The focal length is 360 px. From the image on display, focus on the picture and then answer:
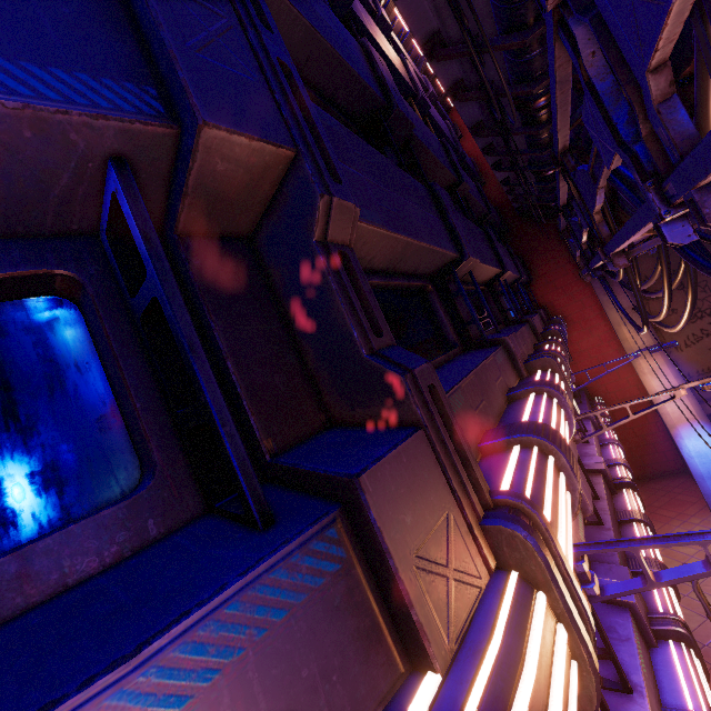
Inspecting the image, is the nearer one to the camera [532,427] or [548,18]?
[532,427]

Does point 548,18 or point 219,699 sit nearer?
point 219,699

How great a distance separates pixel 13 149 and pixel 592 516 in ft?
34.9

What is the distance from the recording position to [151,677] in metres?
0.92

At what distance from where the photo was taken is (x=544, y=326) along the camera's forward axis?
14578 millimetres

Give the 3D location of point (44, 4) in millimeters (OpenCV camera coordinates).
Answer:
(-1158, -1308, 1326)

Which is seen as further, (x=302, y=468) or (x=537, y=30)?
(x=537, y=30)

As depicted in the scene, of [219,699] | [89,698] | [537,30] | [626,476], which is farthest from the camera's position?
[626,476]

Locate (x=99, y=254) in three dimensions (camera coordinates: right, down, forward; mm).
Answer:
(-1192, -468, 1655)

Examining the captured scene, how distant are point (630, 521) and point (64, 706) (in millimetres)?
11159

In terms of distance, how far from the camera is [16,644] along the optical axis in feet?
3.52

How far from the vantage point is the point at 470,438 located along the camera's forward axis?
317 cm

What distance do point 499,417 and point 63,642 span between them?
13.2ft

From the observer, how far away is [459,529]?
1.60 metres

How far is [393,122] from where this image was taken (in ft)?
21.7

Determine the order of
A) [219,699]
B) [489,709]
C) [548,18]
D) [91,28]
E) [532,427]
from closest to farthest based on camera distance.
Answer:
[219,699]
[489,709]
[91,28]
[532,427]
[548,18]

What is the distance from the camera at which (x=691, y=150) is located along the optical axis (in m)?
2.40

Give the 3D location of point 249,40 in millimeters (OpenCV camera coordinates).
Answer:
(-552, -1639, 1850)

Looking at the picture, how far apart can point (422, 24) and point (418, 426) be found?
668 centimetres

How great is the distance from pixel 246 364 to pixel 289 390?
0.89ft

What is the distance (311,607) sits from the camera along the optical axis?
3.92 feet

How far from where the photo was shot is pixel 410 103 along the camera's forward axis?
1102 cm

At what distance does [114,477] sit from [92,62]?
1.70 metres
